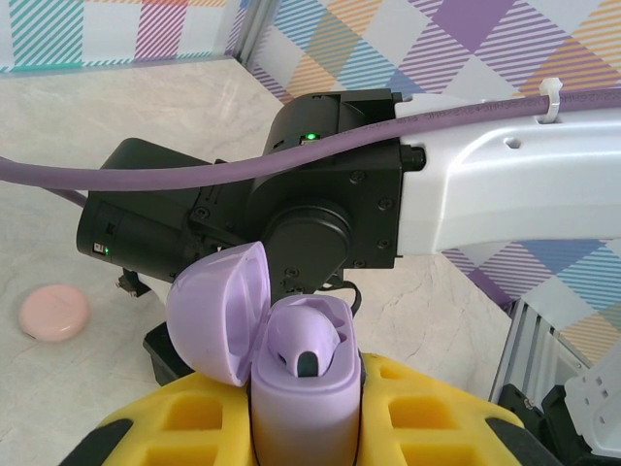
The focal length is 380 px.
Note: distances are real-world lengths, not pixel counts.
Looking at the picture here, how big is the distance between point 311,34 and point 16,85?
0.49 metres

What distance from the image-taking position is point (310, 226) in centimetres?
14.6

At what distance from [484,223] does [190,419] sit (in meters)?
0.14

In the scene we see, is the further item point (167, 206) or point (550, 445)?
point (550, 445)

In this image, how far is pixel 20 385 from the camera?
28.6cm

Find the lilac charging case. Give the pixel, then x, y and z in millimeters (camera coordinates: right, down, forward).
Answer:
(306, 389), at (0, 25, 61)

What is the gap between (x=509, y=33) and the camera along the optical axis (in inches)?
21.75

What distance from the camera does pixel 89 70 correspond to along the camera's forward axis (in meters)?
0.55

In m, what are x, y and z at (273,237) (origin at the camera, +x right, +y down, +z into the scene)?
(-0.013, 0.001, 0.152)

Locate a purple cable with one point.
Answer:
[195, 175]

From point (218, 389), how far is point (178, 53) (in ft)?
2.43

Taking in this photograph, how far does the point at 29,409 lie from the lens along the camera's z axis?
28.0cm

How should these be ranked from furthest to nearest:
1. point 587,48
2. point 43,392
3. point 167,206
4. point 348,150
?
point 587,48 → point 43,392 → point 167,206 → point 348,150

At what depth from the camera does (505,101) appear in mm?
151

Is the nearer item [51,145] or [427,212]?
[427,212]

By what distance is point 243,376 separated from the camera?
0.226 ft

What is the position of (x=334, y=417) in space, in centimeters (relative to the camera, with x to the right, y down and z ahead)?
(0.5, 3.0, 6.2)

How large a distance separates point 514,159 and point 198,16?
68.0 cm

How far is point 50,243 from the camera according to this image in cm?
36.3
